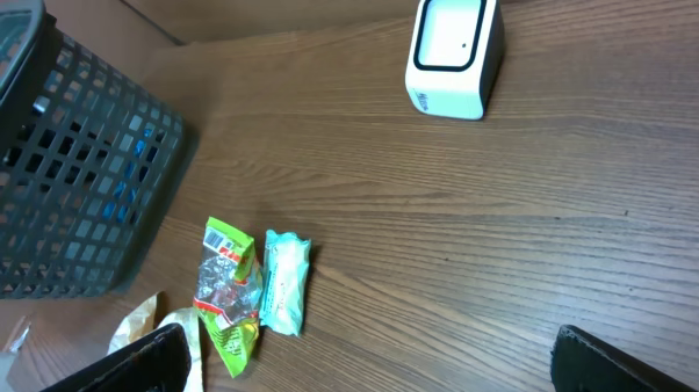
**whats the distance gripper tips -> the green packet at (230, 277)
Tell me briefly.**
Something like 41.2 cm.

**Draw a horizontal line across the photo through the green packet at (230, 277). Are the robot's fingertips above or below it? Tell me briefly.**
In the photo, the robot's fingertips are below the green packet at (230, 277).

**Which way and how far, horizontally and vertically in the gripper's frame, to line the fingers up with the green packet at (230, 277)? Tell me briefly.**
You'd move 17.3 cm to the left and 20.3 cm down.

